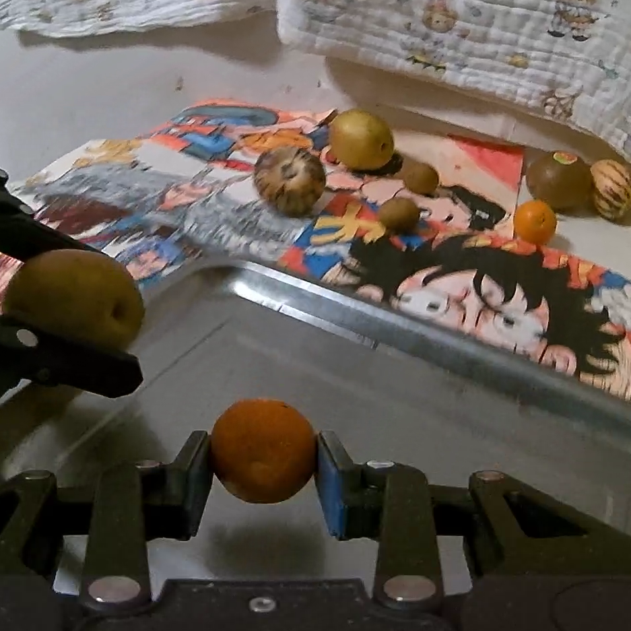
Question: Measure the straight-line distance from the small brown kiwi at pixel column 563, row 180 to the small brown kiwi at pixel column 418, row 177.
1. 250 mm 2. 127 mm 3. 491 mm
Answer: 2.

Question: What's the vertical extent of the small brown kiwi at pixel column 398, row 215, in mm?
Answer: 19 mm

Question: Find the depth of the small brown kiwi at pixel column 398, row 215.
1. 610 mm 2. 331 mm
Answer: 2.

